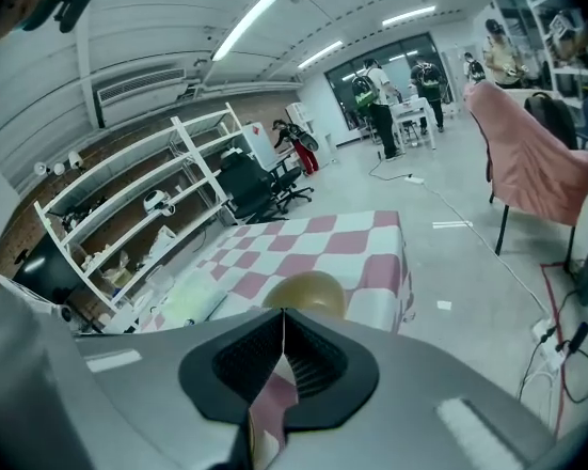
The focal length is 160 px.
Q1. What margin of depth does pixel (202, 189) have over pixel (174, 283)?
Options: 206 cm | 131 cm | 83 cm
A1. 206 cm

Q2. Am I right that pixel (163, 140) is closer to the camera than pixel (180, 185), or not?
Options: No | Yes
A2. Yes

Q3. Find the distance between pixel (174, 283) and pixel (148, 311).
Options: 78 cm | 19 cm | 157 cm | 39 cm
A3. 157 cm

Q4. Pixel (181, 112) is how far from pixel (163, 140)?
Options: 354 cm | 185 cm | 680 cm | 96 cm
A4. 96 cm

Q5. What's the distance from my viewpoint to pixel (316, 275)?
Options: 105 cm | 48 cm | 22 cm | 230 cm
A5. 22 cm

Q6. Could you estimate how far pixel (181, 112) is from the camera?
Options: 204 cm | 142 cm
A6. 204 cm

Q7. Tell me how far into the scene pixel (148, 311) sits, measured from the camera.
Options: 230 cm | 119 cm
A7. 119 cm

